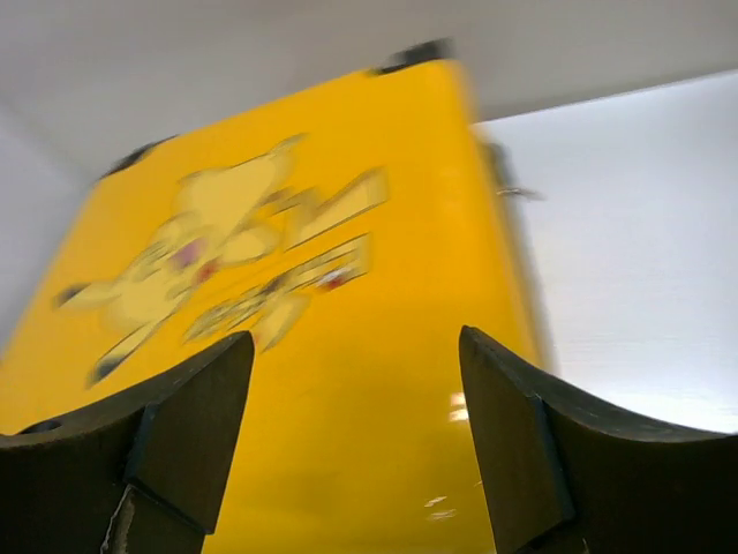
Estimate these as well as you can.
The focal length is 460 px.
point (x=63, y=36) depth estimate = 581 millimeters
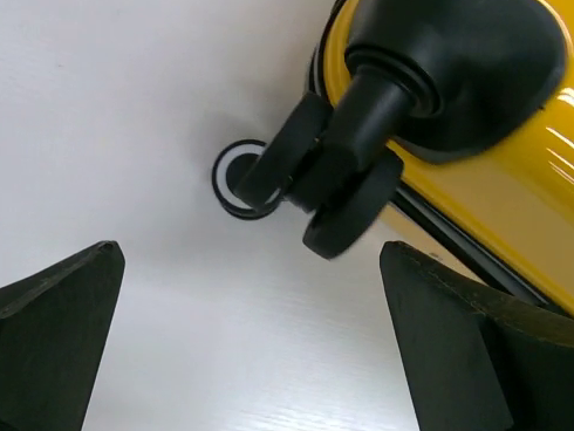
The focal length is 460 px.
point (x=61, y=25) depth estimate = 345 millimeters
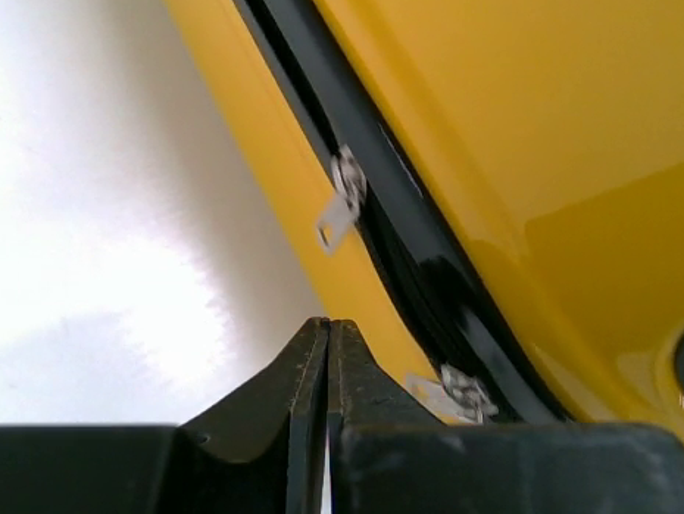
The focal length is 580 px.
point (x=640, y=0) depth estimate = 85 millimeters
